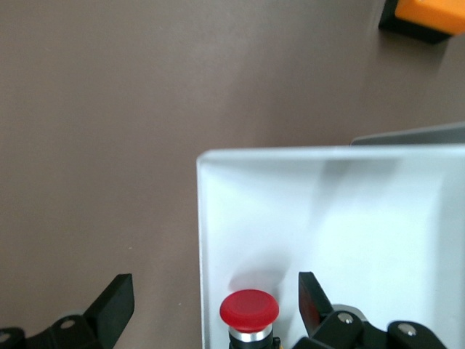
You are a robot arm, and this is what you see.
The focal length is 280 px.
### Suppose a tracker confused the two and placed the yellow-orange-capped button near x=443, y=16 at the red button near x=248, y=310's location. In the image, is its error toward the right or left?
left

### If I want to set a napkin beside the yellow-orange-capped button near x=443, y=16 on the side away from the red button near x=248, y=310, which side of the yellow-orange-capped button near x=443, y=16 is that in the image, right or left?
right

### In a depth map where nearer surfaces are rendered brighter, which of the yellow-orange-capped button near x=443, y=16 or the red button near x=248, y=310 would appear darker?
the yellow-orange-capped button

